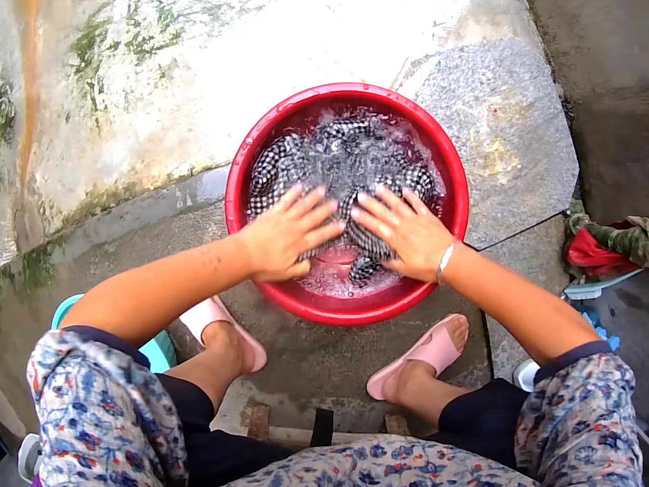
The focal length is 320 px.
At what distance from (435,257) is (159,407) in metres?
0.37

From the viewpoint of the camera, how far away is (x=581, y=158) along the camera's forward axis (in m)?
0.54

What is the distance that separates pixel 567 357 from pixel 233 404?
2.252ft

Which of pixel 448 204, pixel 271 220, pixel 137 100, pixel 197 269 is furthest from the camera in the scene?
pixel 137 100

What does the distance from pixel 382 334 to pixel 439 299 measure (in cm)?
13.7

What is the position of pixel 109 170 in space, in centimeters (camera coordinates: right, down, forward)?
(-51.8, -17.3, 62.6)

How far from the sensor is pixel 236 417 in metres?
0.67

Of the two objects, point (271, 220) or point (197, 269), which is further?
point (271, 220)

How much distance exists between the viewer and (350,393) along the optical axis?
2.164ft

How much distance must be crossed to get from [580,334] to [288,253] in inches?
14.82

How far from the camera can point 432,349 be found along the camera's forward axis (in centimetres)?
58.5

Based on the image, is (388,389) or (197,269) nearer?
(197,269)

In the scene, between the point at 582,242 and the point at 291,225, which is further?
the point at 582,242

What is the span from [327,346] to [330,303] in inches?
5.41

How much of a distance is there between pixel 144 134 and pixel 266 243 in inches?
17.43

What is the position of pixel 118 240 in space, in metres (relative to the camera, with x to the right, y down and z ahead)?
(-0.444, -0.006, 0.582)

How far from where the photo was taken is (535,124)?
1.748ft

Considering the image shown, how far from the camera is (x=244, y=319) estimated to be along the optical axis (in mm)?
624

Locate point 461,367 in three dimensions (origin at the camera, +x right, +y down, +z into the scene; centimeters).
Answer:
(31.7, 29.1, 65.4)

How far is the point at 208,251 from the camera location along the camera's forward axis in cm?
34.6

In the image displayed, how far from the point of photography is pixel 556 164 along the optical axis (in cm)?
55.0

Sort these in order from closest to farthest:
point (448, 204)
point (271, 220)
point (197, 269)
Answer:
point (197, 269) < point (271, 220) < point (448, 204)

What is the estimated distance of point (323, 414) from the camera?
1.537 ft
